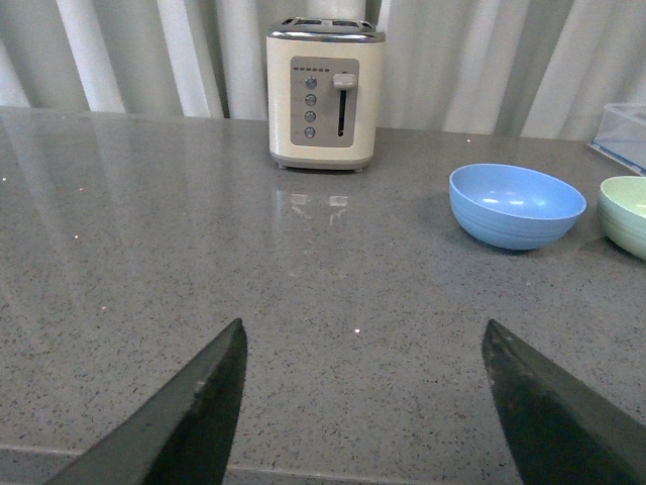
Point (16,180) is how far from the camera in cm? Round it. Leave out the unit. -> 52
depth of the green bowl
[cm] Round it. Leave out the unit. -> 39
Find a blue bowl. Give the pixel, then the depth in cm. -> (515,205), 47 centimetres
